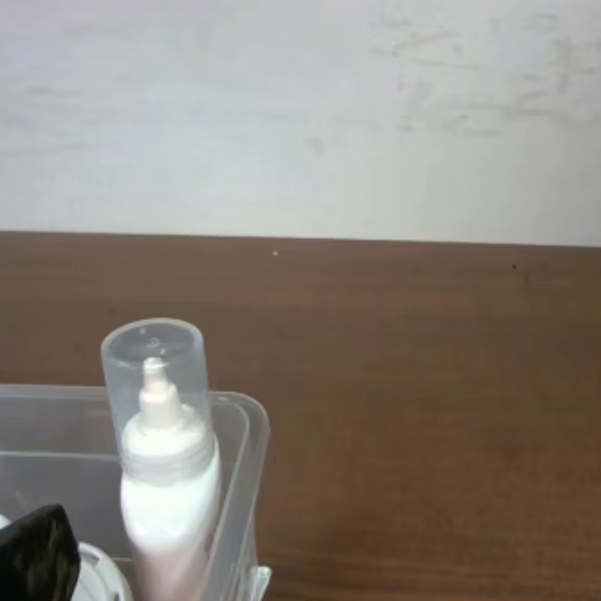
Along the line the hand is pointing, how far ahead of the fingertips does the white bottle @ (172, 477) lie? About 3.0 inches along the axis.
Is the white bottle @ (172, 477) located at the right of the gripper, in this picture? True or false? False
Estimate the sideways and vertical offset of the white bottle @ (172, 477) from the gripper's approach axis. Shift 2.3 inches to the left and 2.0 inches down.
